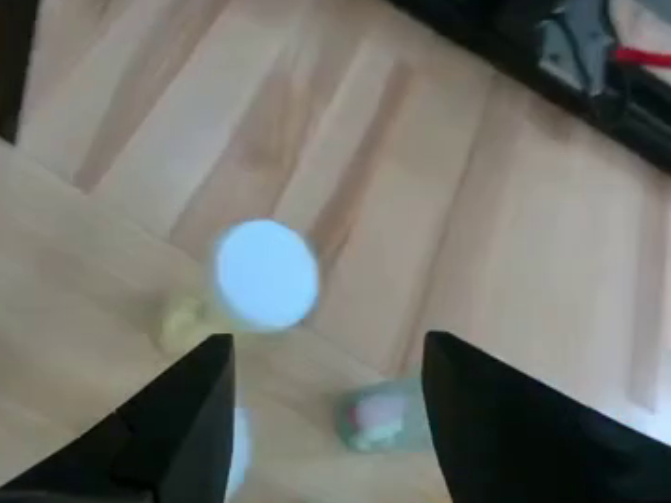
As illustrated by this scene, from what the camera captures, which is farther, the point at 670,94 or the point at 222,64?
the point at 670,94

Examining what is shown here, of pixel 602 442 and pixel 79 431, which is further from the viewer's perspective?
pixel 79 431

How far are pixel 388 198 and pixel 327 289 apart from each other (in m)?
0.077

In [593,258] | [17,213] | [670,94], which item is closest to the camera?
[17,213]

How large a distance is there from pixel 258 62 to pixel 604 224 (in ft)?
0.858

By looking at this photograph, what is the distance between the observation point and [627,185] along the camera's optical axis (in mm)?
464

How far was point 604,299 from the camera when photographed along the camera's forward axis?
1.335 ft

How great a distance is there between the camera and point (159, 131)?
326 mm

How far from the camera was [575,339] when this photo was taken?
38.2 centimetres

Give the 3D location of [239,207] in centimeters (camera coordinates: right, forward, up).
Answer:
(-5.3, 32.7, 2.4)

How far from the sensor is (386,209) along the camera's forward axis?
36.7 centimetres

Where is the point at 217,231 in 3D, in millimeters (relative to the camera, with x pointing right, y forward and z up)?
(-63, 315, 10)

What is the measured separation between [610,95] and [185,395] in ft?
1.525

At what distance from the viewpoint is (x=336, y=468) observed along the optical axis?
11.30 inches

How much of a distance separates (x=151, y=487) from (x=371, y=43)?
1.323 ft

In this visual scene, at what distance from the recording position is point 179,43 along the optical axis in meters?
0.357

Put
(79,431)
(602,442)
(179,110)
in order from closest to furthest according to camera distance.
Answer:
(602,442), (79,431), (179,110)

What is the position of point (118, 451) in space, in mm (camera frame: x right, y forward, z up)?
(-23, 62, -21)

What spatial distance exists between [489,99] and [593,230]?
116mm

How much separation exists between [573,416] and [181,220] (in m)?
0.261

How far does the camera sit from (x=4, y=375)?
0.806 feet

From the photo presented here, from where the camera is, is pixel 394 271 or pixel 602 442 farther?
pixel 394 271

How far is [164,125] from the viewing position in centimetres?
32.9
